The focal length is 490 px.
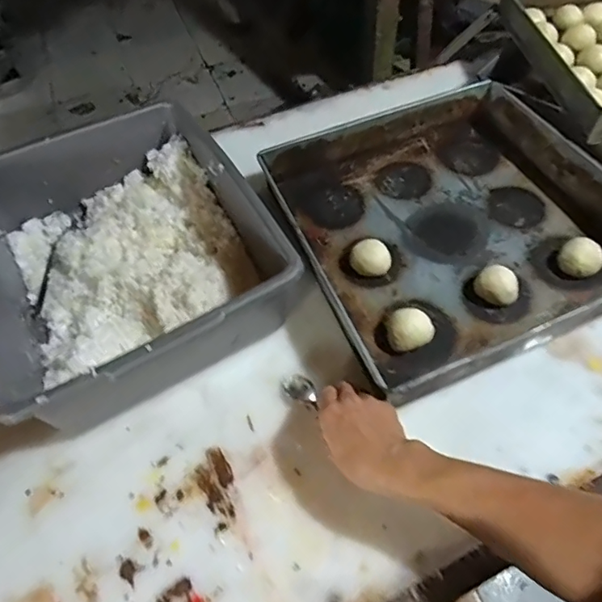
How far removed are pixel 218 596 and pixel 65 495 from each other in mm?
184

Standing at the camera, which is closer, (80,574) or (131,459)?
(80,574)

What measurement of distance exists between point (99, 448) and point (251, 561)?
19.8 centimetres

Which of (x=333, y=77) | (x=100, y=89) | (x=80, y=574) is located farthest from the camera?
(x=100, y=89)

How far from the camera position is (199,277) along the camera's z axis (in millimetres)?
602

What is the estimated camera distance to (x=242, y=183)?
588 mm

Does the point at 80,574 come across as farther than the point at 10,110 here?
No

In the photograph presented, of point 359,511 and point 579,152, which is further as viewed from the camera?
point 579,152

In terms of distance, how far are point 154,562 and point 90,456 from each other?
0.426 feet

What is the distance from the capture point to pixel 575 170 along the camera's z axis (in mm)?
652

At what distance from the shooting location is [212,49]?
2.459m

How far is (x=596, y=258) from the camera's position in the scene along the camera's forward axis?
59.3 centimetres

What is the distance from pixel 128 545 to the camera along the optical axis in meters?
0.490

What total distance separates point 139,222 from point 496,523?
542mm

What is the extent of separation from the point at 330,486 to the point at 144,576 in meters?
0.186

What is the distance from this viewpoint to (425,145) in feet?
2.528

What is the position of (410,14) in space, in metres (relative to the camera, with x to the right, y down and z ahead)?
(0.361, -0.951, 1.537)

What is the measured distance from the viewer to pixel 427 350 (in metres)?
0.577

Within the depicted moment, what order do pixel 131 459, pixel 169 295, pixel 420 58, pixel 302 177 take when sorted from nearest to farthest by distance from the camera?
pixel 131 459 → pixel 169 295 → pixel 302 177 → pixel 420 58

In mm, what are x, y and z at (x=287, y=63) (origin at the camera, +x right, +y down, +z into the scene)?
(-67, -1161, 2320)

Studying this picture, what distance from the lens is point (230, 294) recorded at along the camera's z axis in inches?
23.56

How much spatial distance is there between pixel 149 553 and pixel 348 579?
7.28 inches

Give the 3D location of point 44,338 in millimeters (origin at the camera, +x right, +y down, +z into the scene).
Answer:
(-305, 42, 614)
